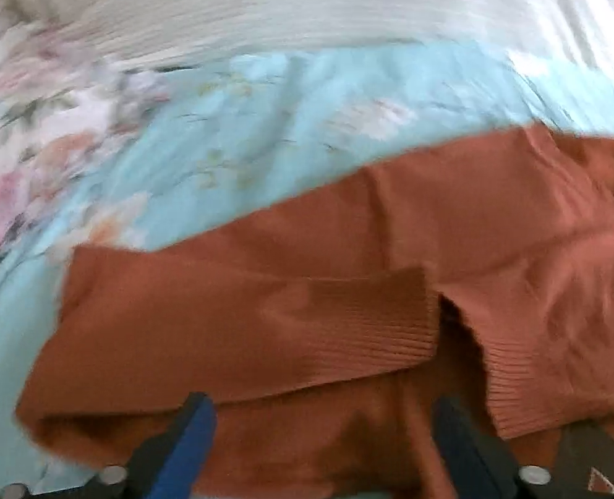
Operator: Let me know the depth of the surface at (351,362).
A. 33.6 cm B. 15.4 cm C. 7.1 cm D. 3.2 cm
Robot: B
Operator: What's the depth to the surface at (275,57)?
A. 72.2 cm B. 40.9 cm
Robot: B
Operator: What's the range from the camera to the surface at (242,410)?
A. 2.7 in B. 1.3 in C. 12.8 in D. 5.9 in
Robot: D
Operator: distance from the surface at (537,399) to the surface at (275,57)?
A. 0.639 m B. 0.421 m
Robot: B
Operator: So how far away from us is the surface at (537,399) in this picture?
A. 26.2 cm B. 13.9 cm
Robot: B
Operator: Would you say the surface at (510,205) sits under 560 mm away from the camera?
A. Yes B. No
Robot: A
